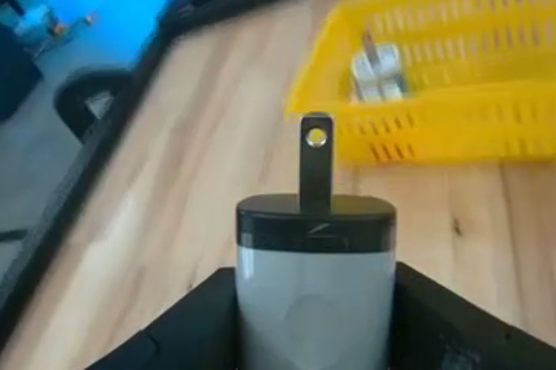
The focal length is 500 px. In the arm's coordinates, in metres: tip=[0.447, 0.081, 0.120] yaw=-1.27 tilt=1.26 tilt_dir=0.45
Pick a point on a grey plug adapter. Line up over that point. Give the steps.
Grey plug adapter: pixel (314, 318)
Spot straight below the gripper: (313, 283)
Error right in the picture ≈ 0.005 m
Error up in the picture ≈ -0.021 m
Picture right, in the arm's axes = (cos(yaw), sin(yaw)) = (cos(-1.27), sin(-1.27)) = (0.296, -0.955)
Picture up, in the arm's axes = (-sin(yaw), cos(yaw)) = (0.955, 0.296)
Move = error right × picture right + error up × picture up = 0.005 × (0.296, -0.955) + (-0.021) × (0.955, 0.296) = (-0.019, -0.011) m
New position = tip + move = (0.447, 0.081) + (-0.019, -0.011) = (0.428, 0.070) m
Length of the move = √((-0.019)² + (-0.011)²) = 0.022 m
Already lined up (within 0.02 m)? 0.022 ≥ 0.02, so no
